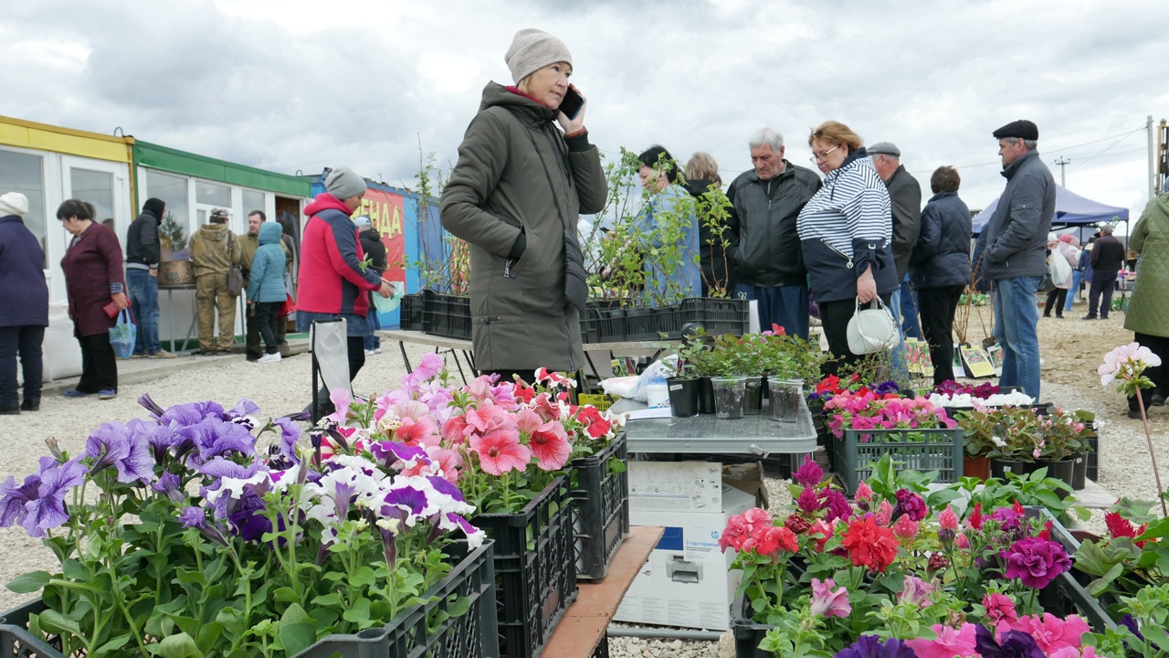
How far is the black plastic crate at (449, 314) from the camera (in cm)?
500.6
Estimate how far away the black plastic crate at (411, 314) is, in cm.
547.3
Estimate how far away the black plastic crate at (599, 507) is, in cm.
168.3
